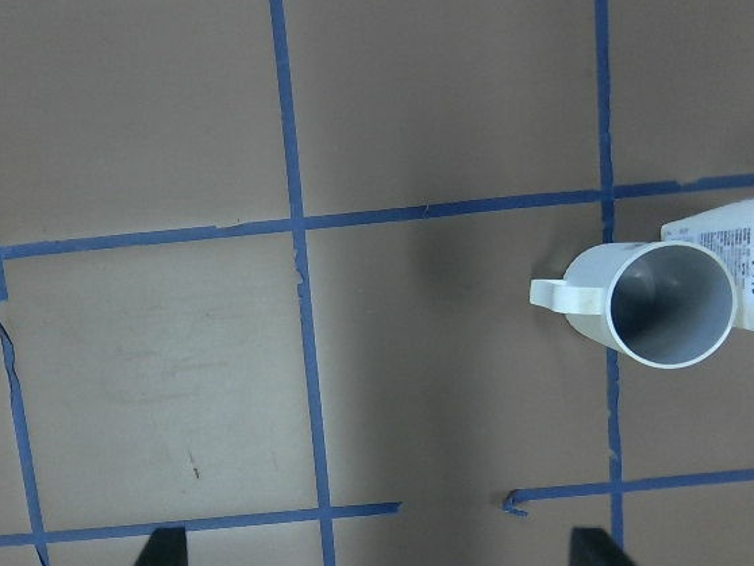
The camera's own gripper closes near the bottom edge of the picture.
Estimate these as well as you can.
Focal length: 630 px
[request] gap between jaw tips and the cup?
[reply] approximately 0.410 m
